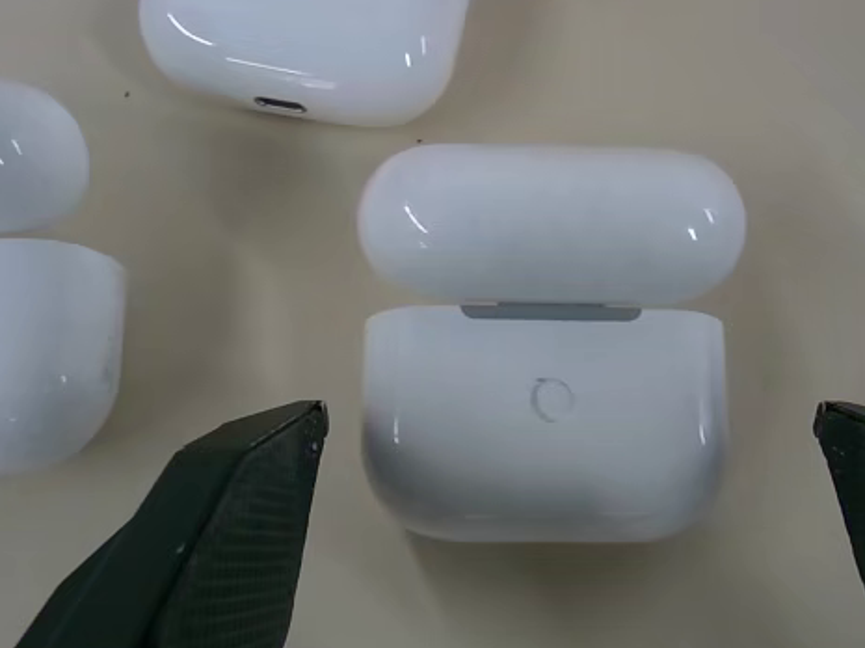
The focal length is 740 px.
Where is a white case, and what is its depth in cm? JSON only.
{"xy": [324, 17], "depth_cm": 11.7}
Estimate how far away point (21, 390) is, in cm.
10.2
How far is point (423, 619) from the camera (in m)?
0.106
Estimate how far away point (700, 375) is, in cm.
10.0
